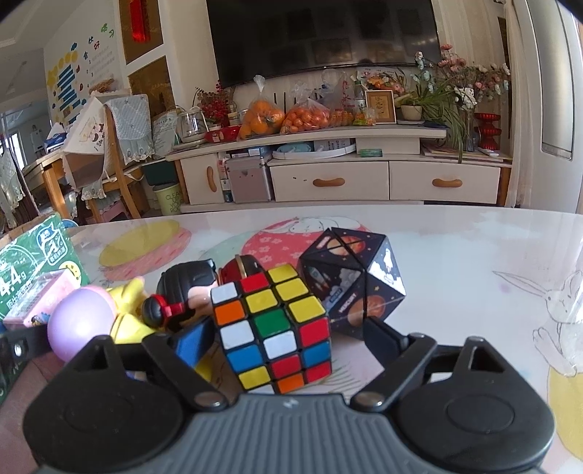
Which of the glossy table at pixel 456,252 and the puzzle cube at pixel 272,328 is at the greater distance from the camera? -> Depth comparison of the glossy table at pixel 456,252 and the puzzle cube at pixel 272,328: the farther is the glossy table.
Distance of the glossy table at pixel 456,252 relative to the puzzle cube at pixel 272,328? Give it in inches. -> The estimated distance from the glossy table at pixel 456,252 to the puzzle cube at pixel 272,328 is 7.6 in.
Find the distance between the spot at 148,168 and the spot at 81,255. Give it in inches. -> The real-world distance between the spot at 148,168 and the spot at 81,255 is approximately 48.5 in.
Which object has the greater depth, the spot at 81,255 or the spot at 356,238? -> Seen from the camera, of the spot at 81,255 and the spot at 356,238 the further one is the spot at 81,255.
How far from the camera would you say the spot at 293,246 is? Give it in inches. -> The range from the camera to the spot at 293,246 is 10.5 in.
The spot at 498,324 and the spot at 487,283: which is further from the camera? -> Measured from the camera, the farther of the spot at 498,324 and the spot at 487,283 is the spot at 487,283.
how far away is the spot at 148,168 from the camera in this shot
Give it in inches. -> Along the camera's viewing axis, the spot at 148,168 is 53.9 in out.
what depth is the spot at 368,125 at
Give it in inches. -> Along the camera's viewing axis, the spot at 368,125 is 40.4 in out.
